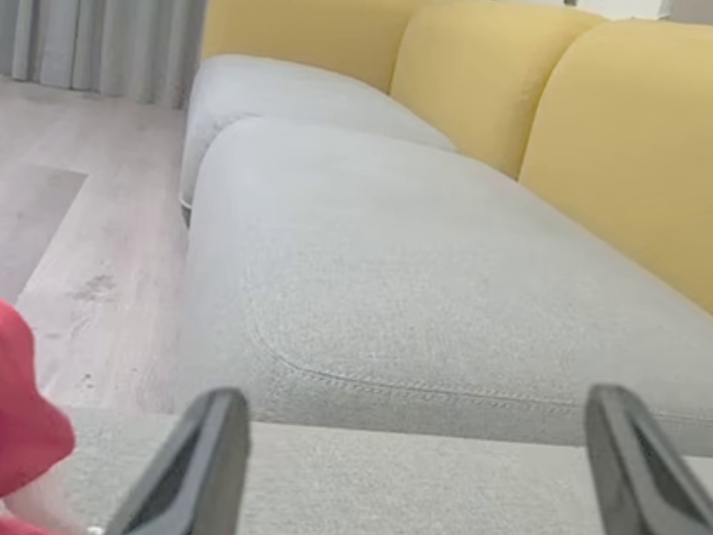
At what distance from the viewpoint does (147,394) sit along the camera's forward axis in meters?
1.193

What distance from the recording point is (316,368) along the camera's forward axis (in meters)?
0.618

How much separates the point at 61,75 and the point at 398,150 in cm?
239.9

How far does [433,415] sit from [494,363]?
0.234 ft

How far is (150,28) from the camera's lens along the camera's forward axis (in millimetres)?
3459

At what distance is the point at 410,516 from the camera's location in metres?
0.356

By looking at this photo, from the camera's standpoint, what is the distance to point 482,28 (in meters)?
2.036

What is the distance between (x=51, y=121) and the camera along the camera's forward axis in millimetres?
2776

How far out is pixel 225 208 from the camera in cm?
103.8

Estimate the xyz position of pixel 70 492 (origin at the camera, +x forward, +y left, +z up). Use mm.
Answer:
(332, 110, -88)

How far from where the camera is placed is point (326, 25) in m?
2.724

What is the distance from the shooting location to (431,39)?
94.50 inches

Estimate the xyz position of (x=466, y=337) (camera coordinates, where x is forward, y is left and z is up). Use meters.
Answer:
(0.672, -0.088, -0.056)

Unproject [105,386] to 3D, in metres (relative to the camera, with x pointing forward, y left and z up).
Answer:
(1.197, 0.345, -0.167)
